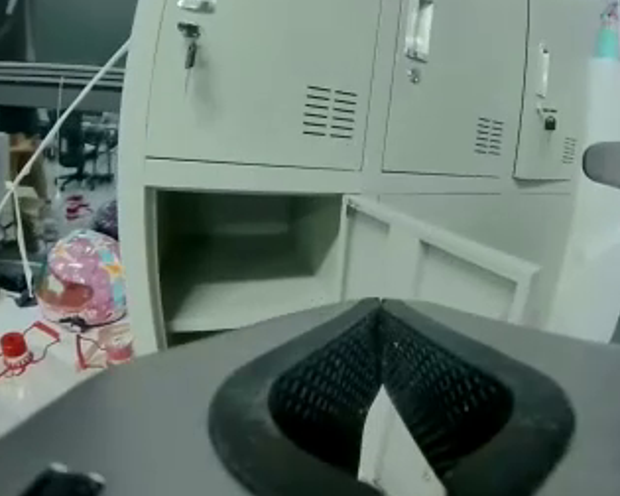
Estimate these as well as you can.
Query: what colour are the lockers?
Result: they're a pale greyish white with a slight green tint.
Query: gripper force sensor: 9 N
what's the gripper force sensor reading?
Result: 9 N
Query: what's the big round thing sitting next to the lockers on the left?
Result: a patterned helmet is sitting next to the lockers.
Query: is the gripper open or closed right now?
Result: it looks closed, with the tips of the two fingers touching.
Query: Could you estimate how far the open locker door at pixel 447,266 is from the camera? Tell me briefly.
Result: Looks like 0.259 m.
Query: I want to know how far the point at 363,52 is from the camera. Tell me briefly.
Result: Around 0.313 m.
